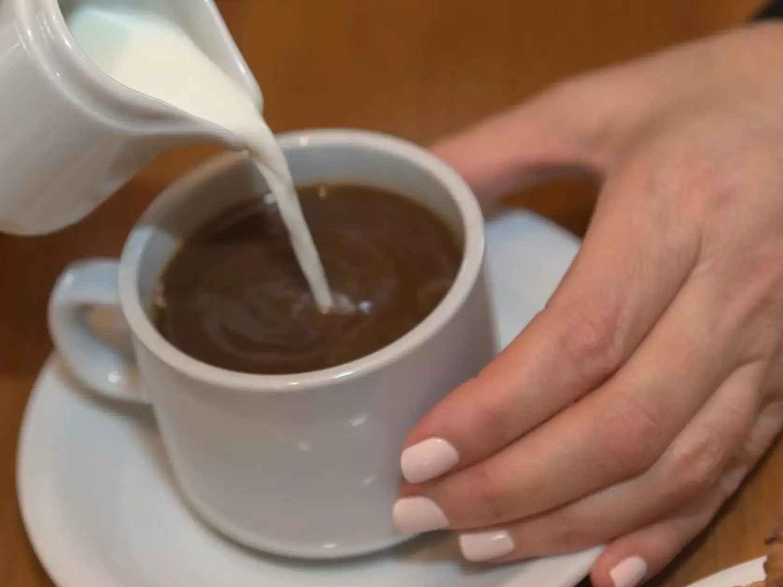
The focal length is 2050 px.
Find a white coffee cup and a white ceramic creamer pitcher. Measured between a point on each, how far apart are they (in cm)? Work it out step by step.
White coffee cup: at (285, 423), depth ≈ 43.6 cm
White ceramic creamer pitcher: at (42, 79), depth ≈ 42.6 cm
Offset across the image ≈ 8.8 cm
Depth offset = 43.6 - 42.6 = 1.0 cm
Total distance = √(offset across the image² + depth offset²) = √(8.8² + 1.0²) = 8.9 cm
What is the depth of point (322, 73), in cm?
61.3
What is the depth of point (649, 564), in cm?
44.1
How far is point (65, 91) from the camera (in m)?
0.43
